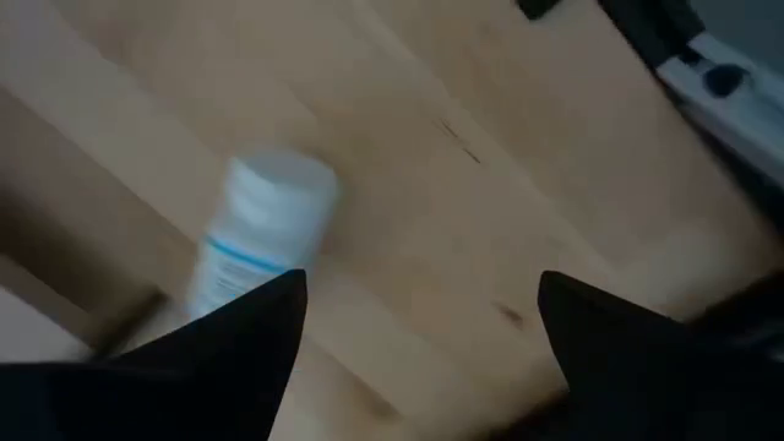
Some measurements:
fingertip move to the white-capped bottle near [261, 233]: Left by 6 centimetres, up by 0 centimetres, forward by 4 centimetres.
